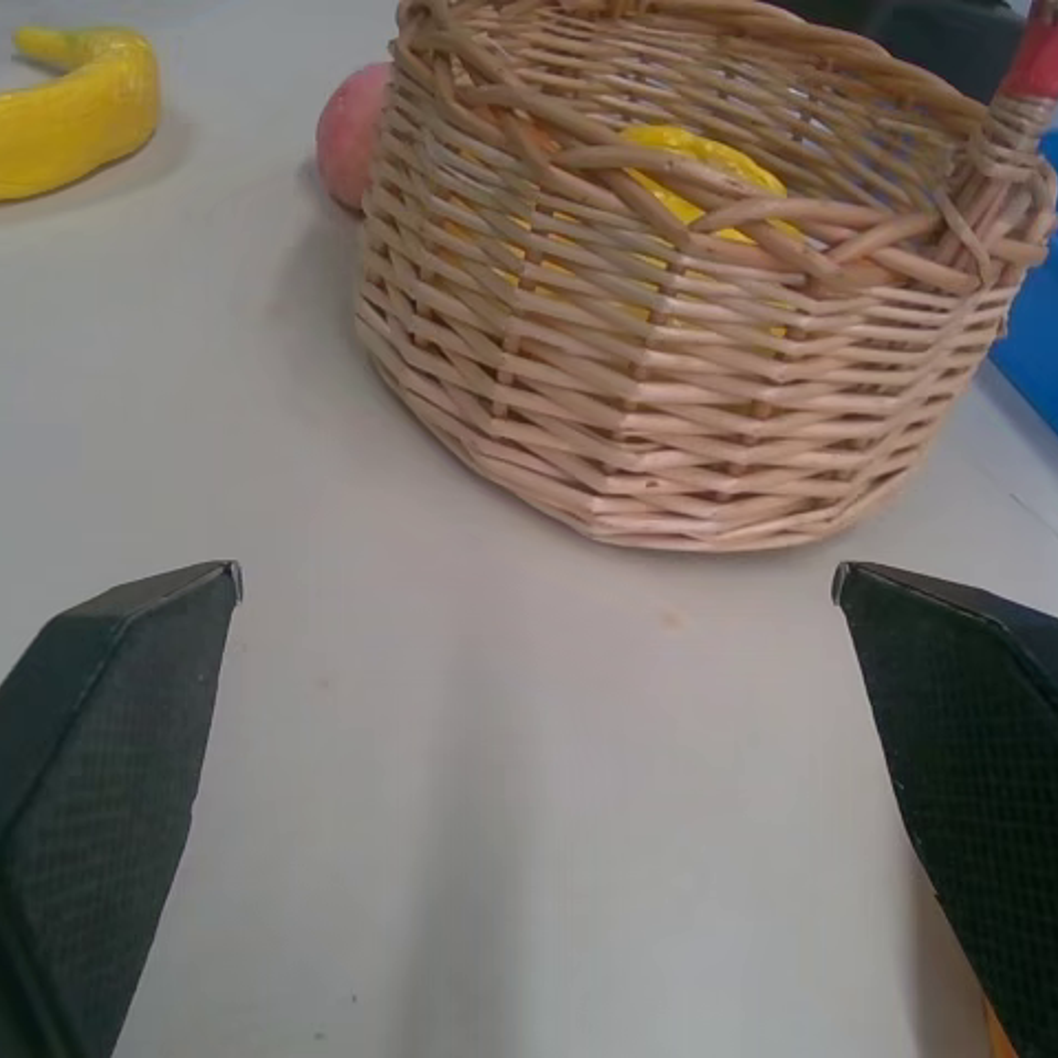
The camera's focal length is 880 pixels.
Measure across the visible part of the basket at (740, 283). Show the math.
Actual size ≈ 17.7 cm
Endpoints: (367, 216), (1000, 330)
Apparent size = √((1000 − 367)² + (330 − 216)²) = 643 px
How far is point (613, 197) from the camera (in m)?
0.193
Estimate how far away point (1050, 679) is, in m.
0.067
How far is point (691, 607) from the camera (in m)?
0.239
